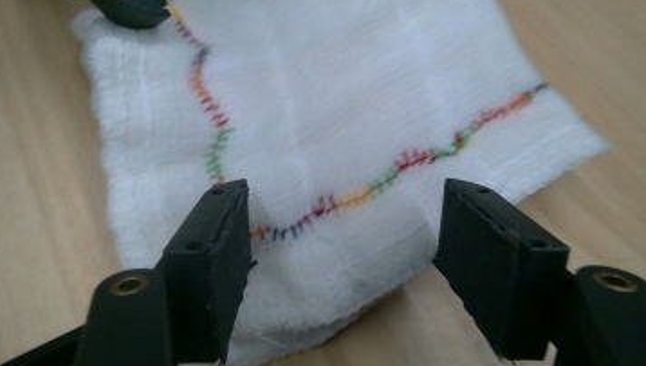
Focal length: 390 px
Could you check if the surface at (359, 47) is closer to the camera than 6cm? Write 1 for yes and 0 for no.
0
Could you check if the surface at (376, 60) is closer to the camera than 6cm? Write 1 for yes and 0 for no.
0
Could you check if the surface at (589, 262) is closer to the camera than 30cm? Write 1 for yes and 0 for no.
1
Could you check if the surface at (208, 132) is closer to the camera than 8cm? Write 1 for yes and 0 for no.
0
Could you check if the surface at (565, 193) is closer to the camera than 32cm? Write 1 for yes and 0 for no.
1
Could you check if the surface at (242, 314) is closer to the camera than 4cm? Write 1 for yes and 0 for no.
0
